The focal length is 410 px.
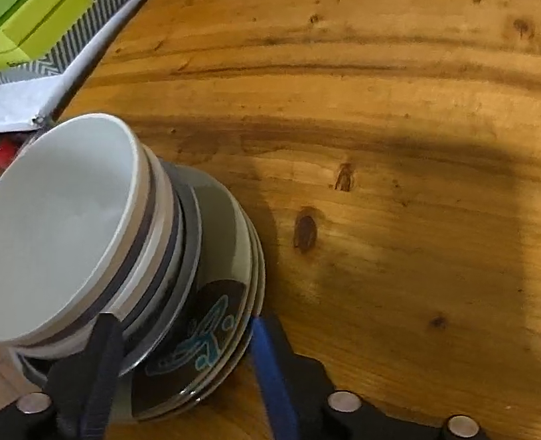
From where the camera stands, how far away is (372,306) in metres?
0.190

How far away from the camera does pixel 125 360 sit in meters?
0.147

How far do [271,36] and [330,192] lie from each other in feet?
0.571

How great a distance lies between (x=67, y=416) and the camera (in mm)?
68

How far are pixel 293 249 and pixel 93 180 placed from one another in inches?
4.33

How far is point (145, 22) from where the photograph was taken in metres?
0.445

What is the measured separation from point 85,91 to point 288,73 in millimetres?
254

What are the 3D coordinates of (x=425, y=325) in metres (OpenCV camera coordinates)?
(0.073, 0.047, 0.175)

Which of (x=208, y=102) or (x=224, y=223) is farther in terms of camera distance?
(x=208, y=102)

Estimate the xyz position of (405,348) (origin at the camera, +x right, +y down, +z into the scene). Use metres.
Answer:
(0.064, 0.057, 0.173)

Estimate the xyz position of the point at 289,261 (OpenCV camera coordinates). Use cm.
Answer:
(1.1, 2.2, 21.8)

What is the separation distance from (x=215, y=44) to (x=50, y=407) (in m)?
0.351

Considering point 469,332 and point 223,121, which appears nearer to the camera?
point 469,332

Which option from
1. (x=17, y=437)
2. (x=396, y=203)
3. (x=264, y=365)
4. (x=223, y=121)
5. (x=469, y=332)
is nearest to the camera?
(x=17, y=437)

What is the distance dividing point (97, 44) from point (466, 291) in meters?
0.551

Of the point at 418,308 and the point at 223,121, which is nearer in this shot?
the point at 418,308

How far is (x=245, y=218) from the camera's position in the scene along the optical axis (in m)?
0.199

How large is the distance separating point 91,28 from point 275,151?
0.416 m

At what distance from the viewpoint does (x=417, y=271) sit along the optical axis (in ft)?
0.622

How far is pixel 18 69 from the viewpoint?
19.98 inches

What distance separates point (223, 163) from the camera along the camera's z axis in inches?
10.69

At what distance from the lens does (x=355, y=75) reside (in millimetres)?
269

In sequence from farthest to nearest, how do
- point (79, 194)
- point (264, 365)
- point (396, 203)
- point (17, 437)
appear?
point (396, 203)
point (79, 194)
point (264, 365)
point (17, 437)
